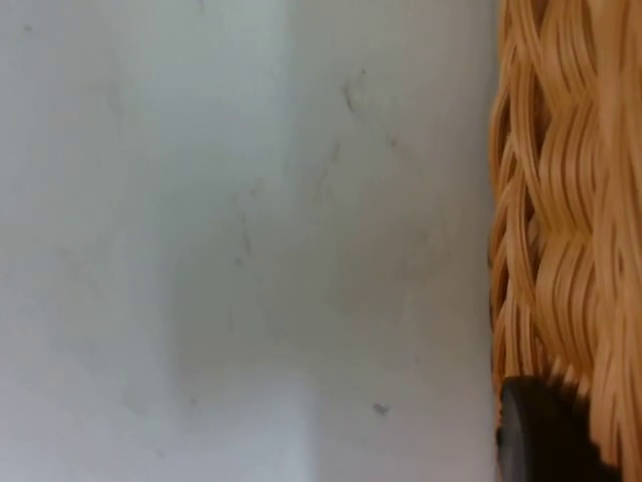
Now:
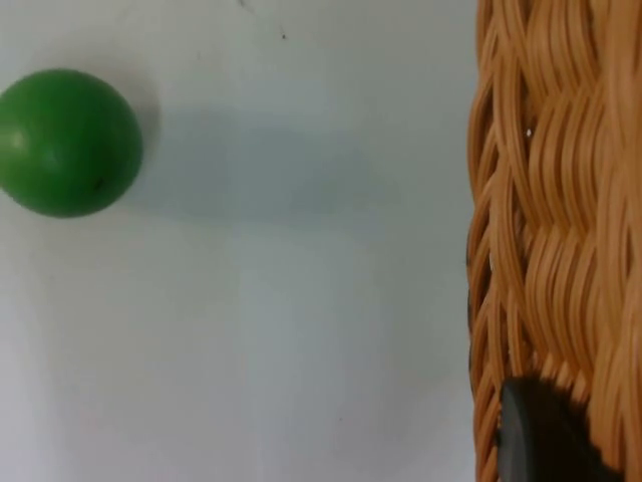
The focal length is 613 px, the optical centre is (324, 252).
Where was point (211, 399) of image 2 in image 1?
out of view
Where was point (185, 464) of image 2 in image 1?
out of view
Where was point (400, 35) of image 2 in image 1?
out of view
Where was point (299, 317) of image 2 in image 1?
out of view
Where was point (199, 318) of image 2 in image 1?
out of view
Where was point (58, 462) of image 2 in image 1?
out of view
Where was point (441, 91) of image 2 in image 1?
out of view
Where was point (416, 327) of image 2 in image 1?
out of view
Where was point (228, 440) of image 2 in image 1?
out of view
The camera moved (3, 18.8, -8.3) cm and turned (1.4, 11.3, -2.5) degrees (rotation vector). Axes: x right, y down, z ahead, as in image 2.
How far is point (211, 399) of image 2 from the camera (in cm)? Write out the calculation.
In image 1: out of view, so can't triangulate
Depth ≈ 24.4 cm
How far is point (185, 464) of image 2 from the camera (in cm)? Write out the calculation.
In image 1: out of view, so can't triangulate
Depth ≈ 24.1 cm
